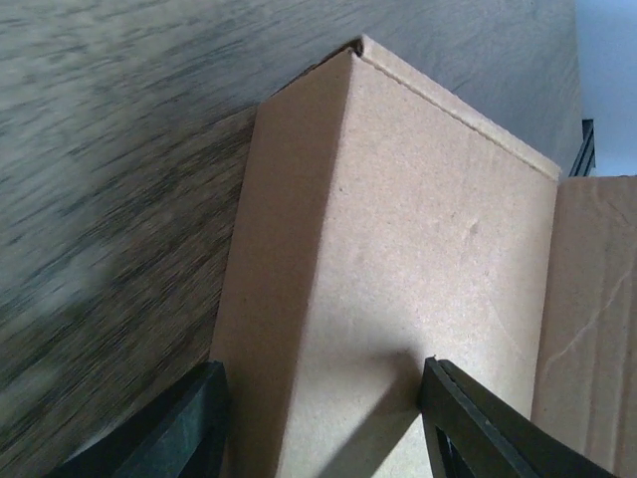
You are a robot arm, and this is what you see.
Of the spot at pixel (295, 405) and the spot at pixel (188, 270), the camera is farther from the spot at pixel (188, 270).
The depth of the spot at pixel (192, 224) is 109 millimetres.
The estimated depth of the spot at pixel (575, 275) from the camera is 137 millimetres.
